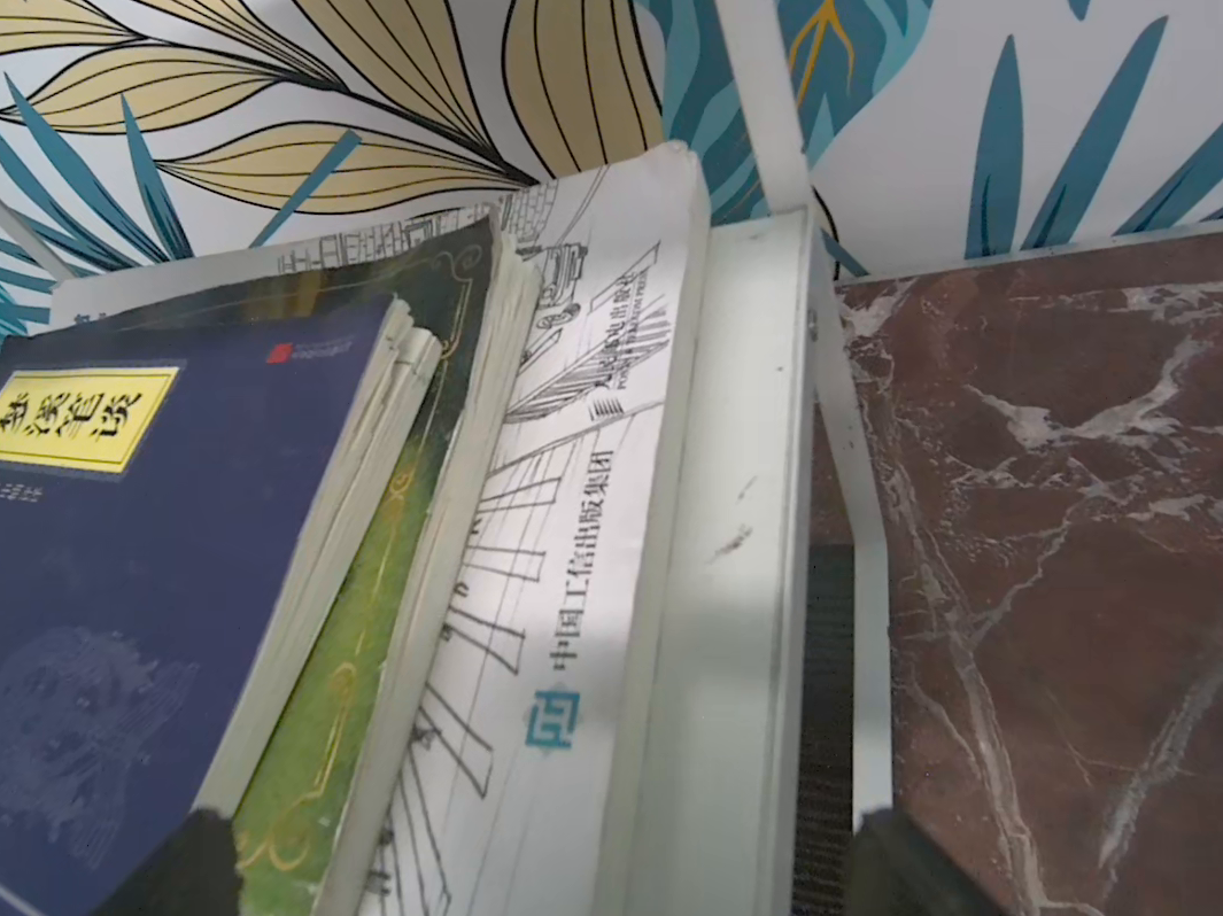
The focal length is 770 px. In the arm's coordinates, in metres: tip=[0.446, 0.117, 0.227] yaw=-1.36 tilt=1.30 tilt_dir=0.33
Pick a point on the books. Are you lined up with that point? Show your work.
Books: pixel (52, 622)
Spot straight below the gripper: (616, 914)
Error right in the picture ≈ -0.120 m
Error up in the picture ≈ 0.059 m
Picture right, in the arm's axes = (cos(yaw), sin(yaw)) = (cos(-1.36), sin(-1.36)) = (0.209, -0.978)
Picture up, in the arm's axes = (-sin(yaw), cos(yaw)) = (0.978, 0.209)
Move = error right × picture right + error up × picture up = -0.120 × (0.209, -0.978) + 0.059 × (0.978, 0.209) = (0.033, 0.130) m
Goal = tip + move = (0.446, 0.117) + (0.033, 0.130) = (0.479, 0.247) m
Distance to move = √(0.033² + 0.130²) = 0.134 m
Lined up (within 0.02 m)? 0.134 ≥ 0.02, so no
